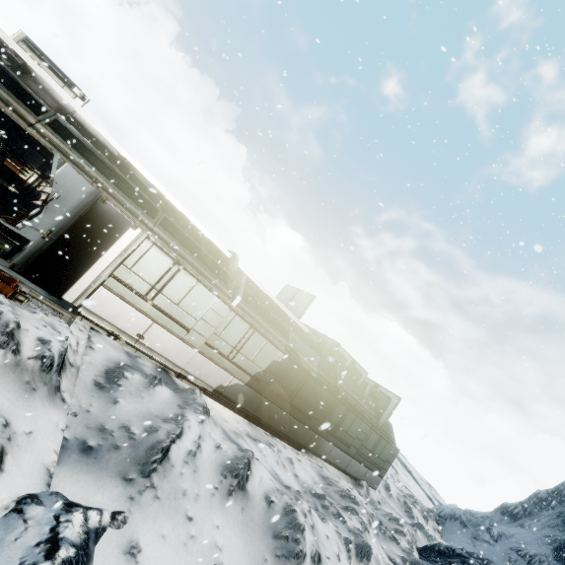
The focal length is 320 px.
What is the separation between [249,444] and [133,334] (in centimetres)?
487

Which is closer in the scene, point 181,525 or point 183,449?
point 181,525

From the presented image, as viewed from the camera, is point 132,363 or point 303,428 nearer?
point 132,363

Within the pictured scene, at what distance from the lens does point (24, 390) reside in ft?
16.7

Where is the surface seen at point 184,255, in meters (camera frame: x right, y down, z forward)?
(-3.14, -0.86, 10.13)

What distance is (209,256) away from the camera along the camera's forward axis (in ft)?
36.8

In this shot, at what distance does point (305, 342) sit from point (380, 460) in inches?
322

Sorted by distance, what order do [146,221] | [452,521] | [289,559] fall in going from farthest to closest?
[452,521] > [146,221] > [289,559]

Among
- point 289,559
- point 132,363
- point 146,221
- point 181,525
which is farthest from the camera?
point 146,221

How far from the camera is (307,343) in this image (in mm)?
16055

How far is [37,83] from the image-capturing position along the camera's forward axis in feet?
29.2

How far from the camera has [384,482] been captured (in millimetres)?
21533

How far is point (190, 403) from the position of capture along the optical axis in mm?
8085

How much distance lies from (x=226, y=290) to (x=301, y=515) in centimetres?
679

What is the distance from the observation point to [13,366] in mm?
5087

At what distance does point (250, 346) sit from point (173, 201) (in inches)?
247

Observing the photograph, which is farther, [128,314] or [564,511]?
[564,511]

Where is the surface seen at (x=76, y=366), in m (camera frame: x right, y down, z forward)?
(-4.50, 1.83, 6.95)

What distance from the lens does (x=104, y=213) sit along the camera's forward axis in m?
8.39

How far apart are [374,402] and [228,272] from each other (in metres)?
12.6

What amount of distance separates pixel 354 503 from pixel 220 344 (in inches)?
310

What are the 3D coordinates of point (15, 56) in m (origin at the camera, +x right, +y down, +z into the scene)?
(-7.57, -6.40, 8.74)

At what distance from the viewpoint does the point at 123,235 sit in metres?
8.75
